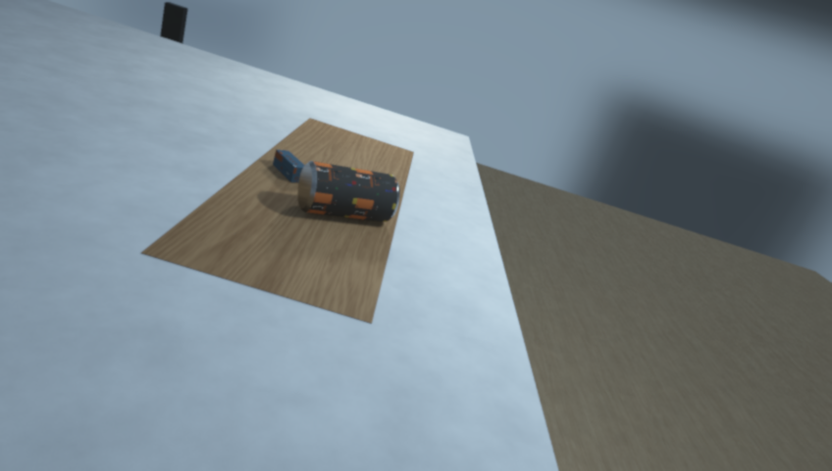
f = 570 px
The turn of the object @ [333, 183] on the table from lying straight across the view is 23 deg.
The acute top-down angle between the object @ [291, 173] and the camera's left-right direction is 53 deg.
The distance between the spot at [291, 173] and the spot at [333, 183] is 126 millimeters.
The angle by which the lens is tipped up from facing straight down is 68 deg.
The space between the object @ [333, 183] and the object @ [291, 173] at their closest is 56 millimeters.
